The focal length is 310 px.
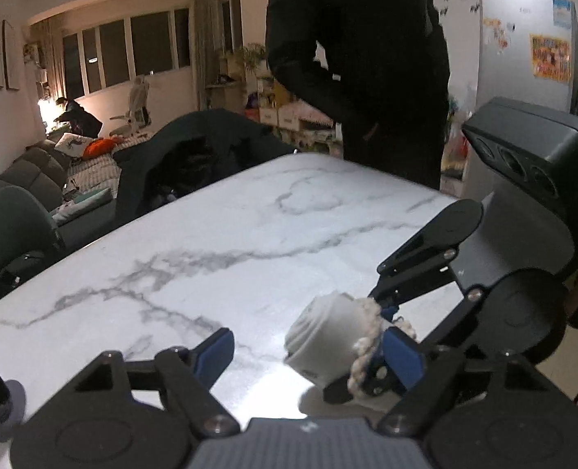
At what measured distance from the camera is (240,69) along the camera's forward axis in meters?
3.94

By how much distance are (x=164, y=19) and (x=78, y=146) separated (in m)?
2.85

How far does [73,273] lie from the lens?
389 mm

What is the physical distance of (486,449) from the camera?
38 mm

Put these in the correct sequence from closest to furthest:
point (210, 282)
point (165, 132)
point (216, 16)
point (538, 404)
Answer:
point (538, 404)
point (210, 282)
point (165, 132)
point (216, 16)

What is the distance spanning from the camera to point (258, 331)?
28.5 centimetres

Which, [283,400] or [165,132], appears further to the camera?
[165,132]

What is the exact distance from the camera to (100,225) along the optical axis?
927 mm

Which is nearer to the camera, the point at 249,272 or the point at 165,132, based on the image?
the point at 249,272

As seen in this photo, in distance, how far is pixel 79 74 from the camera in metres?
3.44

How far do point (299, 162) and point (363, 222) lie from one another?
0.921ft

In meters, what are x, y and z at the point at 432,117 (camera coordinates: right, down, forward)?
(0.353, -0.303, 0.671)

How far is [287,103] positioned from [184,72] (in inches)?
91.59

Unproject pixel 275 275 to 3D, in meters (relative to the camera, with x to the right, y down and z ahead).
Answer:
(-0.016, 0.047, 0.354)

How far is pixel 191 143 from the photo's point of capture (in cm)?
82.1

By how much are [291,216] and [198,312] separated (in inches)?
8.47

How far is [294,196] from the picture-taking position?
0.53 m

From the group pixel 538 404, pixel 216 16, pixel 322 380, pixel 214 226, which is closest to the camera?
pixel 538 404

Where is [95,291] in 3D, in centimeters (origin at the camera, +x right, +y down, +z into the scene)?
(-26.5, 7.0, 35.1)

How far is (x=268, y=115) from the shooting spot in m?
3.59

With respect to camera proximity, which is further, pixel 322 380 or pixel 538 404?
pixel 322 380

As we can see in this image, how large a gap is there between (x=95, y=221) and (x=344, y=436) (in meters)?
1.17
